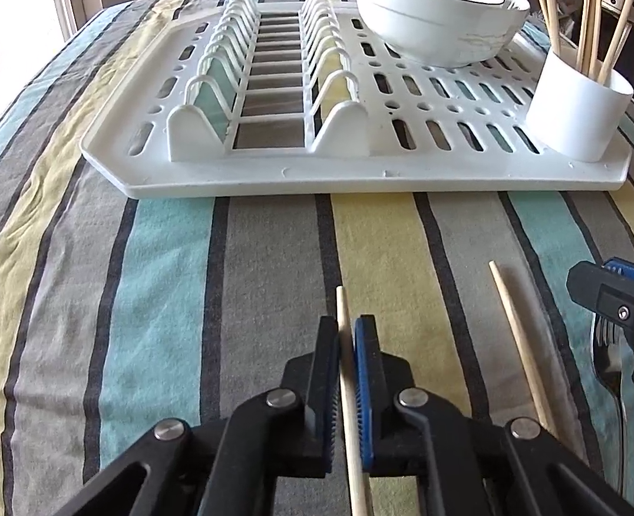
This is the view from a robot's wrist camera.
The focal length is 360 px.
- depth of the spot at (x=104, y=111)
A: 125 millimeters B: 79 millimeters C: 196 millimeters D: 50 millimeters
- C
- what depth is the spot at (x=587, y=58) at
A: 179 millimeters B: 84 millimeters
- A
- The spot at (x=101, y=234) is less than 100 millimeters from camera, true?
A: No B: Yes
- A
